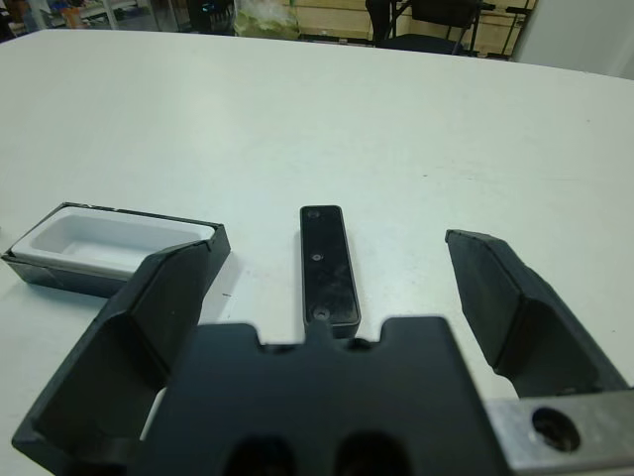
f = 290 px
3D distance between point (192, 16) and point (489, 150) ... 390.6cm.
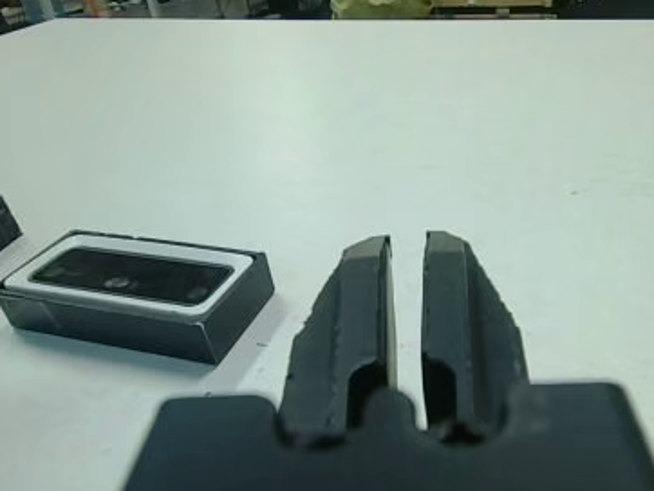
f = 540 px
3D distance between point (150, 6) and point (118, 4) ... 40.1cm.
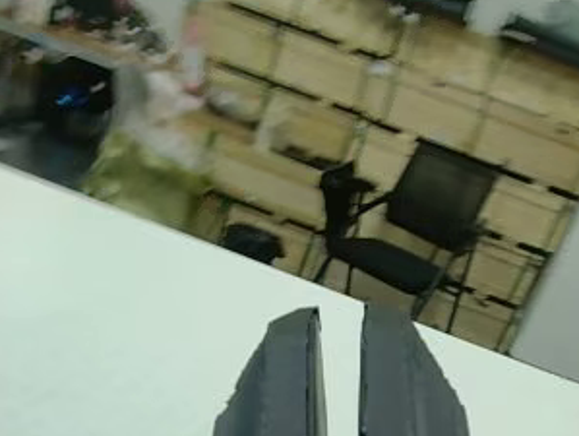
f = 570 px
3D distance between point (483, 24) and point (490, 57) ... 14.2cm.
